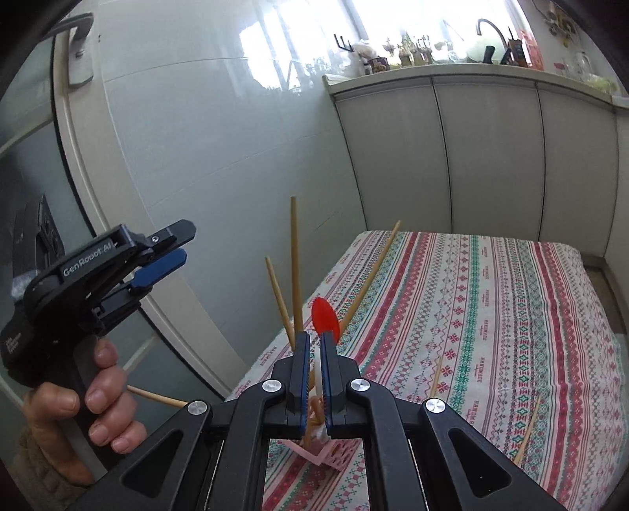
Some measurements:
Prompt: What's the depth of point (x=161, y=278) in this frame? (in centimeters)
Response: 18.7 centimetres

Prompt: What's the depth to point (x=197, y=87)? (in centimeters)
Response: 37.3 centimetres

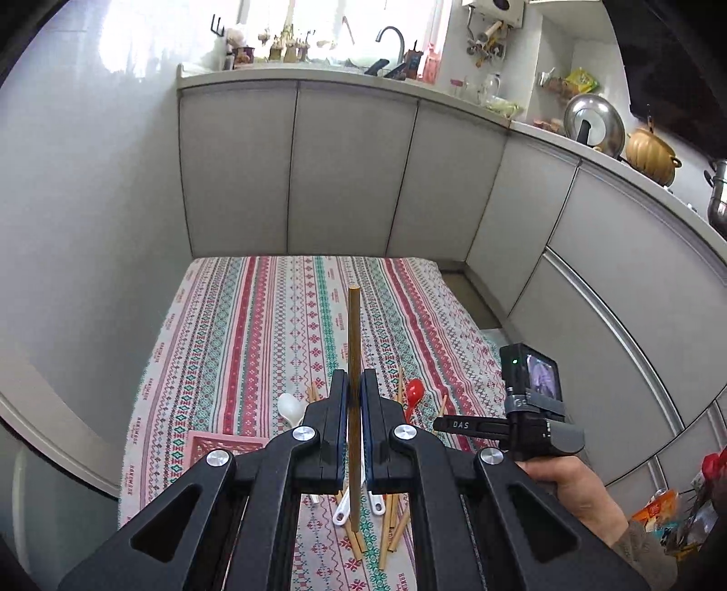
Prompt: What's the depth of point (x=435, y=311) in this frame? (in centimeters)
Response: 55.6 centimetres

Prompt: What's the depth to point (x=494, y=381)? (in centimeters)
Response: 42.9 centimetres

